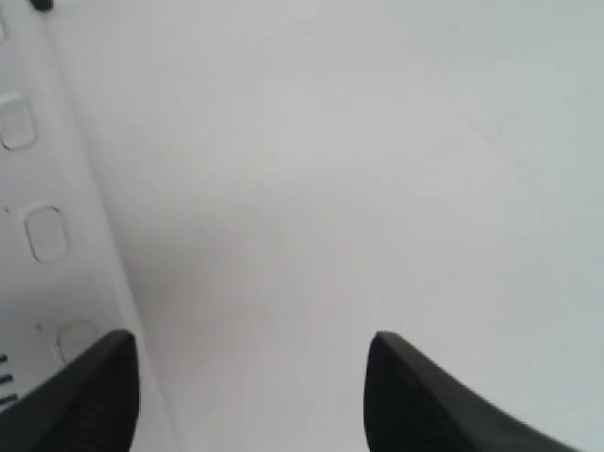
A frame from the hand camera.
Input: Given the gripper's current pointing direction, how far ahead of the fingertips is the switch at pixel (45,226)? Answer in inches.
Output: 3.0
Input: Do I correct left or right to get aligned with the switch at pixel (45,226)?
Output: left
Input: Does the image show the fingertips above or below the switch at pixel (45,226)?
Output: below
